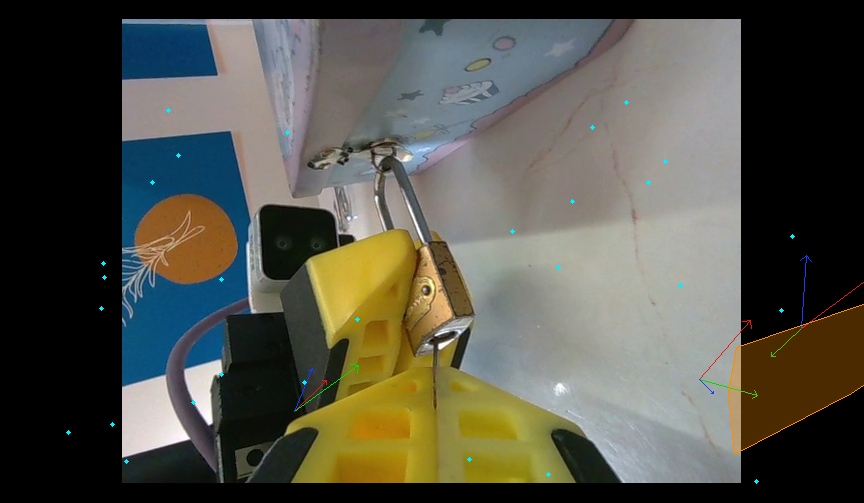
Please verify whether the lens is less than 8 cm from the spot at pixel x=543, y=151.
no
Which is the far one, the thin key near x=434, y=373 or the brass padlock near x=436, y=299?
That's the brass padlock.
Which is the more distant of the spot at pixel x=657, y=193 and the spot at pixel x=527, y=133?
My answer is the spot at pixel x=527, y=133.
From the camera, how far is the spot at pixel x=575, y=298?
12.6 cm, roughly.
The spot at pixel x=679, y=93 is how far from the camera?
Its depth is about 8.1 cm.
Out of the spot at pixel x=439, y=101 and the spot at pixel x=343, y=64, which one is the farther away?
The spot at pixel x=439, y=101.
